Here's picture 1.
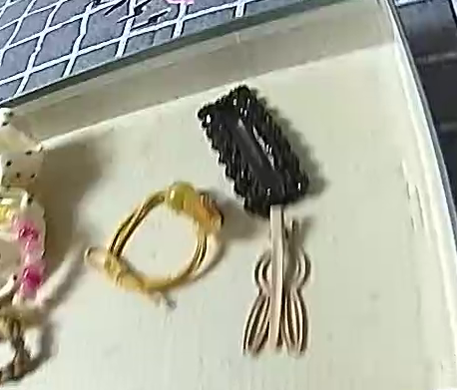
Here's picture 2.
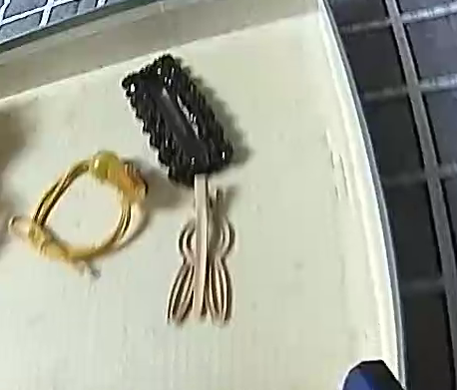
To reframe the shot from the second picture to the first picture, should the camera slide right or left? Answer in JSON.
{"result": "left"}

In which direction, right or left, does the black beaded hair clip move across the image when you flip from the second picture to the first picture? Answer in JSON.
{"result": "right"}

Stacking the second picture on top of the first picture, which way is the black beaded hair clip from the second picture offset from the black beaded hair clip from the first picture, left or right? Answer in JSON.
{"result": "left"}

